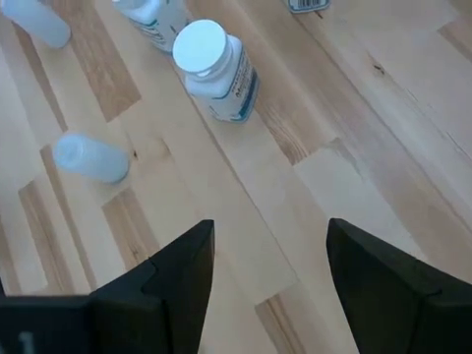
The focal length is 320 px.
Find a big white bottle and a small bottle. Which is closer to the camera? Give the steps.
Big white bottle: pixel (213, 64), depth ≈ 21.2 cm
Small bottle: pixel (91, 156), depth ≈ 27.0 cm
Comparison: 21.2 < 27.0
Closer: big white bottle
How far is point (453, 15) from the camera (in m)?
0.25
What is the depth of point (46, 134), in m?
0.35
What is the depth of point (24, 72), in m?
0.38
